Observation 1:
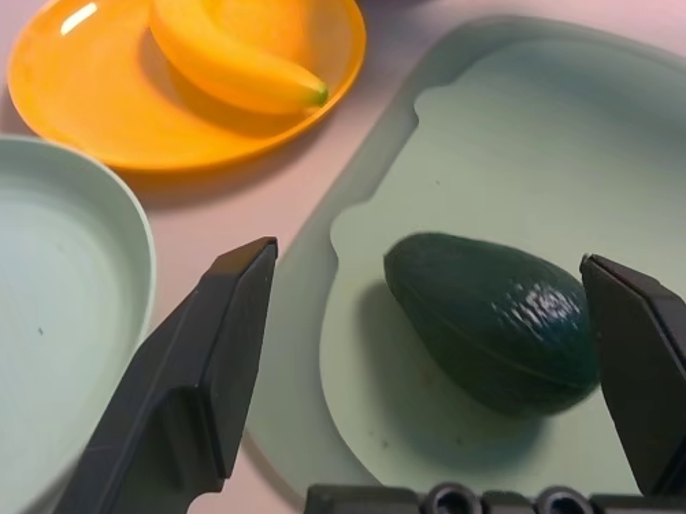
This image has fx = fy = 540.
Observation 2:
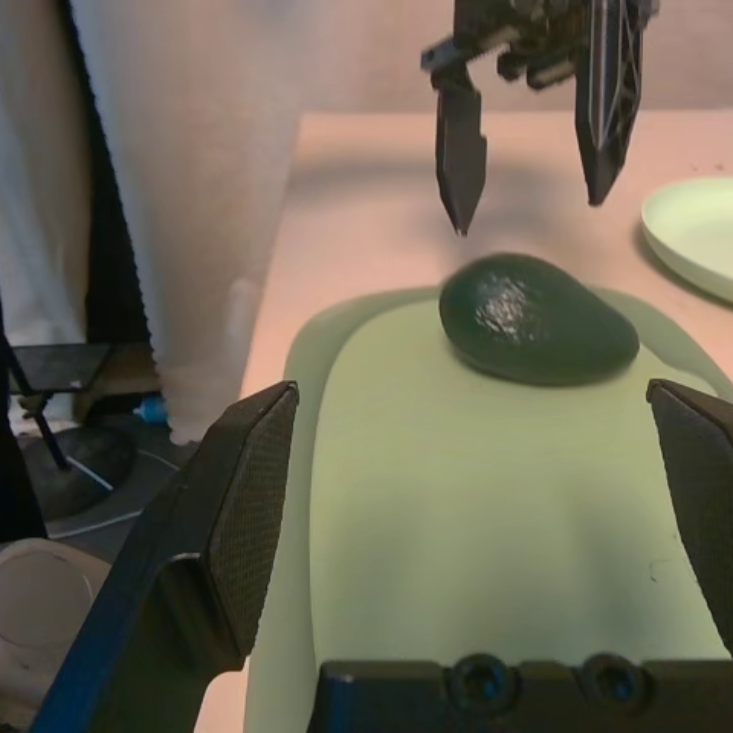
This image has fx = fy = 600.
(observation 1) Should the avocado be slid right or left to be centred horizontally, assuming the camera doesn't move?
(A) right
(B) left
B
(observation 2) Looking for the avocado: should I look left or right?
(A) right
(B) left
A
